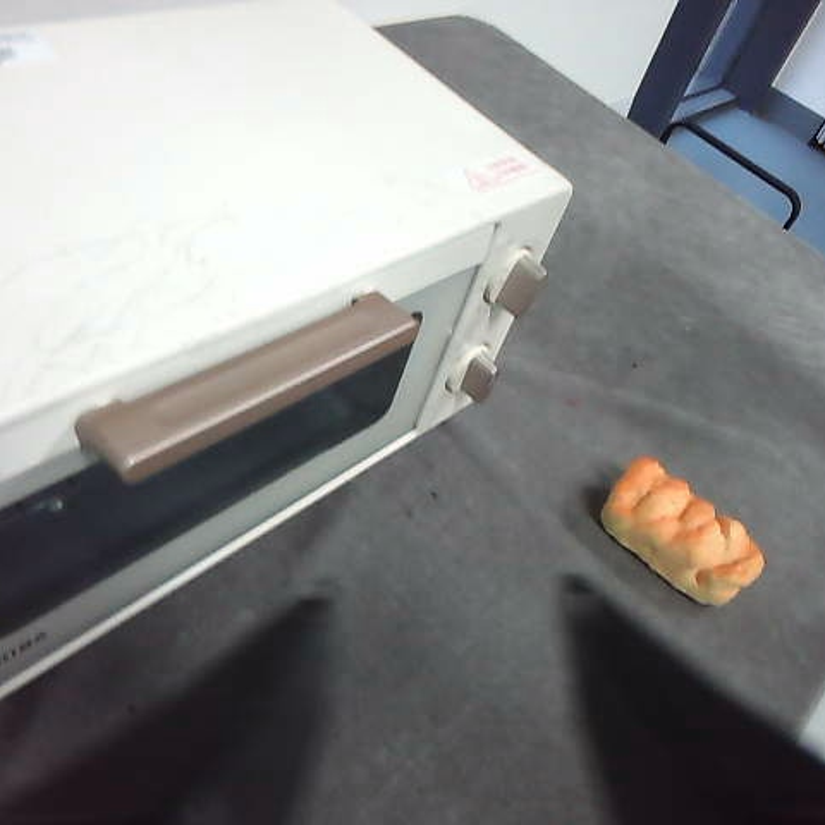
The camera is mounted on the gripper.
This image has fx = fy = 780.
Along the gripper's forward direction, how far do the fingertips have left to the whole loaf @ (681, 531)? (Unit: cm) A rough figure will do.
About 33 centimeters.
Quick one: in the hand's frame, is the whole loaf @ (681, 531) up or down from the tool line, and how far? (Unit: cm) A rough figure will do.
It's 17 centimeters down in the gripper's frame.
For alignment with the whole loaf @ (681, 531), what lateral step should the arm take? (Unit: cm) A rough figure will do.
My estimate is 15 centimeters right.
